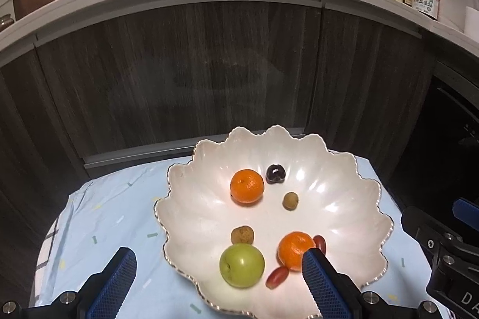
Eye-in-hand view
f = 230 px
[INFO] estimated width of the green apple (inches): 1.8
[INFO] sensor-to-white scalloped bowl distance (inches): 12.1
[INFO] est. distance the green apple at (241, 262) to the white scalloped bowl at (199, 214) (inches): 4.1
